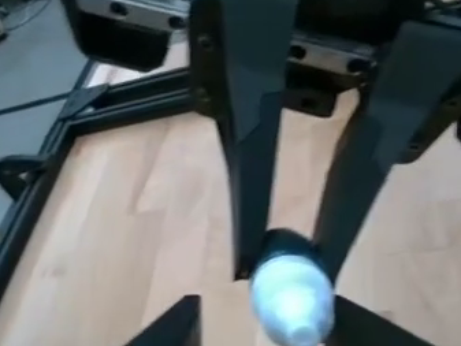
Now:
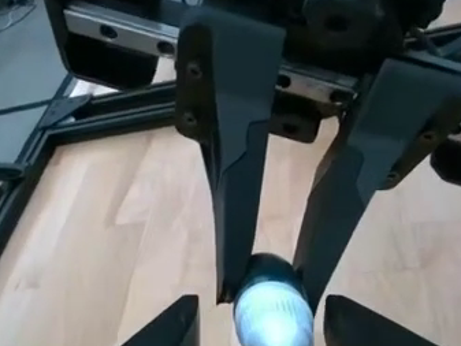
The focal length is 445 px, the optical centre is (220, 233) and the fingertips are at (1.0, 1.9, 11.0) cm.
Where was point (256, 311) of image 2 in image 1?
[273, 285]
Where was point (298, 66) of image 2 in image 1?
[313, 36]
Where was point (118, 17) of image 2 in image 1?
out of view
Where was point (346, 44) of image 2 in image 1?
[363, 9]
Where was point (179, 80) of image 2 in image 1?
[192, 56]
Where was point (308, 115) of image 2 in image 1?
[325, 88]
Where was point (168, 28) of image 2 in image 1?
[179, 2]
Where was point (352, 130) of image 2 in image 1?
[370, 99]
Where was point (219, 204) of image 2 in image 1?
[234, 180]
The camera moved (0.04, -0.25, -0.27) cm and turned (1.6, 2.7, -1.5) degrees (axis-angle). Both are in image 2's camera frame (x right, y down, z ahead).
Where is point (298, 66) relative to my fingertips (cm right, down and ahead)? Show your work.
Same point in image 1: (313, 36)
Lens distortion: small, but there's too little parallax to triangulate reliably
Depth by eye ≈ 14.6 cm
Right of the camera = (x - centre x) × depth / focal length = (298 - 220) × 14.6 / 445 = 2.6 cm
Down from the camera = (y - centre y) × depth / focal length = (66 - 233) × 14.6 / 445 = -5.5 cm
From the fingertips = (right, down, depth) - fingertips = (2.6, -5.5, 14.6) - (1.0, 1.9, 11.0) = (1.6, -7.4, 3.6) cm
Would the fingertips close on that exact spot? no
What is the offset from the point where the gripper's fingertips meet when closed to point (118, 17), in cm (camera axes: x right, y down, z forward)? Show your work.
Same point in image 1: out of view, so can't triangulate
Depth by eye ≈ 14.4 cm
Right of the camera = (x - centre x) × depth / focal length = (118 - 220) × 14.4 / 445 = -3.3 cm
Down from the camera = (y - centre y) × depth / focal length = (17 - 233) × 14.4 / 445 = -7.0 cm
From the fingertips = (right, down, depth) - fingertips = (-3.3, -7.0, 14.4) - (1.0, 1.9, 11.0) = (-4.3, -8.9, 3.4) cm
Would the fingertips close on that exact spot? no
